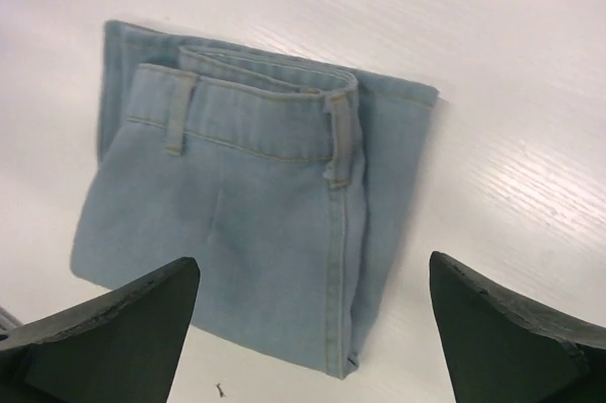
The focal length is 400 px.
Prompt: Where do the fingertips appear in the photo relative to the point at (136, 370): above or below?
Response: above

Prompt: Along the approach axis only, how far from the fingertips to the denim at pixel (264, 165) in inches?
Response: ~5 inches

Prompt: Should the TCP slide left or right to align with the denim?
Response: left

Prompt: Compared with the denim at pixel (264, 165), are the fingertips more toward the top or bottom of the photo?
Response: bottom

